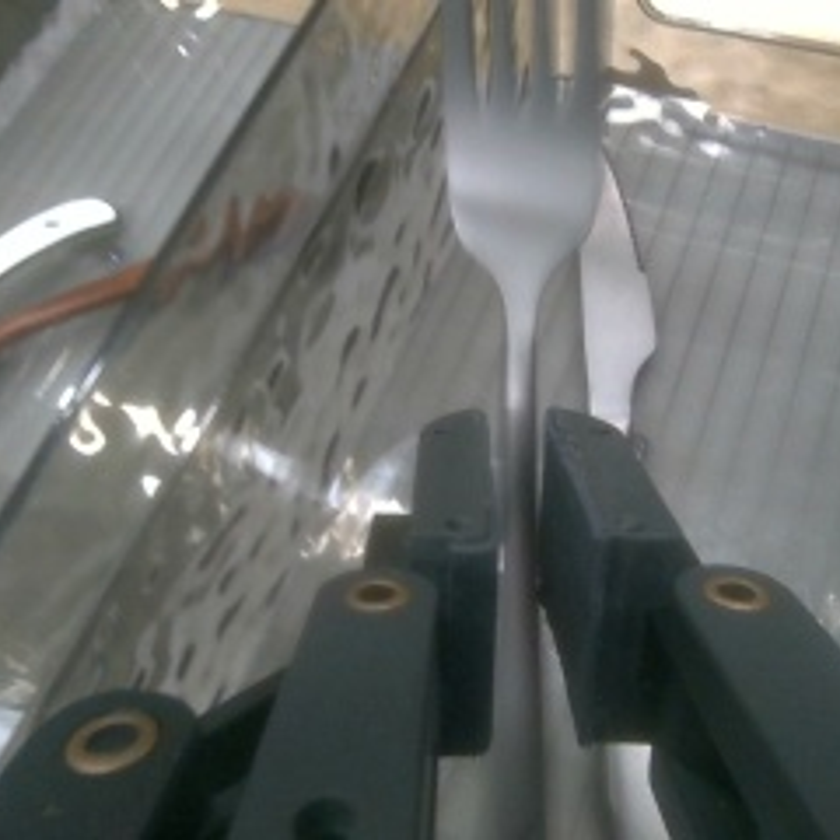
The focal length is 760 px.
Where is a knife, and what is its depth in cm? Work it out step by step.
Position in the image: (617, 306)
Endpoints: (581, 299), (648, 295)
Size in pixels = √((648 − 581)² + (299 − 295)²) = 67 px
Real size ≈ 1.9 cm
Depth = focal length × real size / size in pixels = 760 × 1.9 / 67 = 21.6 cm
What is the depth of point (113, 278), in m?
0.24
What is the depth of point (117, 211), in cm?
26.4
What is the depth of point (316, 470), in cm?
19.9
